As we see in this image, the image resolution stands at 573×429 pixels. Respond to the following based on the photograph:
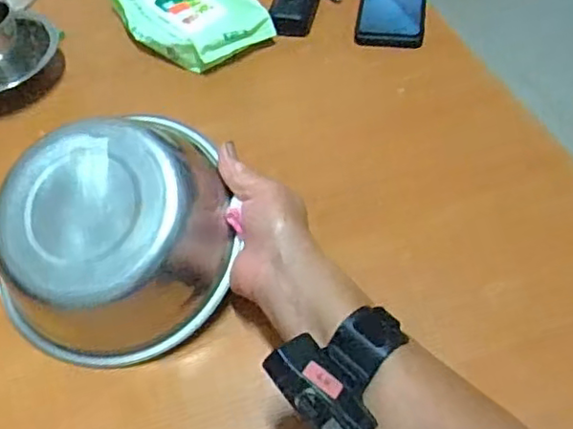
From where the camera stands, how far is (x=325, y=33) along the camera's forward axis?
2.369 feet

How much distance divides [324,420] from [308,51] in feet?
1.498

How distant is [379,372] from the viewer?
0.400m

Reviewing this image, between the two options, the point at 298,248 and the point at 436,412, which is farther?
the point at 298,248

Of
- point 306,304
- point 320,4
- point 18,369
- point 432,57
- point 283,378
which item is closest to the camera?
point 283,378

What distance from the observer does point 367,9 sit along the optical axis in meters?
0.736

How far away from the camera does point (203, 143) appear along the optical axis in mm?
508

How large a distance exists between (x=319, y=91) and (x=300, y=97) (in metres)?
0.022

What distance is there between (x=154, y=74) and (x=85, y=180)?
289 mm

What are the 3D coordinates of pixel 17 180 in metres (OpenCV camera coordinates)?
(-0.203, -0.026, 0.473)

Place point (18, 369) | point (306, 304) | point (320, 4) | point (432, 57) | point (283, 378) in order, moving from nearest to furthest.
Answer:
point (283, 378) → point (306, 304) → point (18, 369) → point (432, 57) → point (320, 4)

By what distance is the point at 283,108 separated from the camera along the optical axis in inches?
27.10

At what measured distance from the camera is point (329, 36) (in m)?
0.719

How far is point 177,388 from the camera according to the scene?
18.67 inches

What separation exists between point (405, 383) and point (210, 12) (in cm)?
50.0

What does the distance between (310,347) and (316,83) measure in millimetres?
372

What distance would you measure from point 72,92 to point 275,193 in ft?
1.148

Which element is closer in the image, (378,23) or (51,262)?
(51,262)

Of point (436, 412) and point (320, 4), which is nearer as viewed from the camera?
point (436, 412)

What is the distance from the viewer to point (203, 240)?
485mm

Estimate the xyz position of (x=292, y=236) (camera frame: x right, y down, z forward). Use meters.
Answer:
(0.004, 0.016, 0.457)

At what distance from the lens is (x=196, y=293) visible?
0.488 meters

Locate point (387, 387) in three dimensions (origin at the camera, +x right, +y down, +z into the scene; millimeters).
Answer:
(62, 105, 394)
